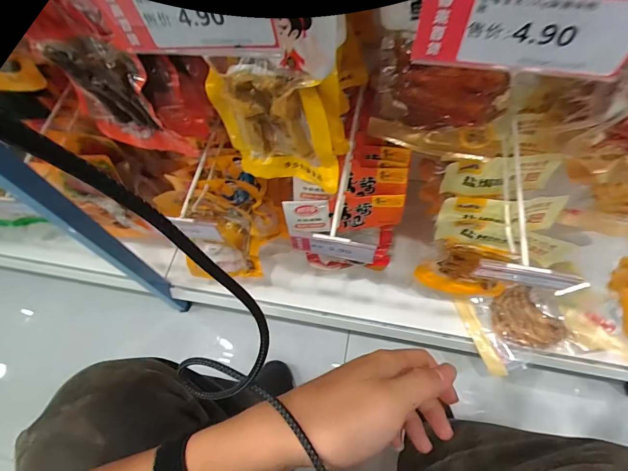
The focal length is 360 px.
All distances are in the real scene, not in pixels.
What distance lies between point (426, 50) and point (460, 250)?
1.255ft

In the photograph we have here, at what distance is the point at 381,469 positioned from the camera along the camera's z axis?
0.67 m

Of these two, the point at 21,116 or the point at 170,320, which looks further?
the point at 170,320

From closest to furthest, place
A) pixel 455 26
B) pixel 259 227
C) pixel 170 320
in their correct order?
pixel 455 26 → pixel 259 227 → pixel 170 320

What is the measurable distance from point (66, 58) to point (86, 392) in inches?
12.44

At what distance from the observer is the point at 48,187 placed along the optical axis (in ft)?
1.55

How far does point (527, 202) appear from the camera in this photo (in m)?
0.47

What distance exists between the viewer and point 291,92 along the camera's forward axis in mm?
320

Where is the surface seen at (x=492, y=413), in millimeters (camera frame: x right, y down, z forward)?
(354, 353, 721)

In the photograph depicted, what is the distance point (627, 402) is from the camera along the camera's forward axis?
0.70 meters

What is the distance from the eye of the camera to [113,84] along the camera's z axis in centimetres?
37.6

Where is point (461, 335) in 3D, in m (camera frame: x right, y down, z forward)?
(0.274, 0.185, 0.675)

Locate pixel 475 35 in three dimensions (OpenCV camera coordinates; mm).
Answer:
(79, -98, 179)

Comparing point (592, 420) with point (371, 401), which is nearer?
point (371, 401)

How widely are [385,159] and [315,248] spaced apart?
0.19 metres

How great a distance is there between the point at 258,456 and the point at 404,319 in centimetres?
54.6

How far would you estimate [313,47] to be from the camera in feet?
0.95

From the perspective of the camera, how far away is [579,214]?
0.64 metres

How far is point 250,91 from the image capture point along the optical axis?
33.7cm

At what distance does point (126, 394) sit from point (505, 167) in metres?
0.50

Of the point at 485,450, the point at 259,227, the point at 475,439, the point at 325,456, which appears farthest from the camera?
the point at 259,227

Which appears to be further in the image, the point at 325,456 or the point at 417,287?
the point at 417,287

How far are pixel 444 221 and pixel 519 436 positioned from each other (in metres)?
0.28
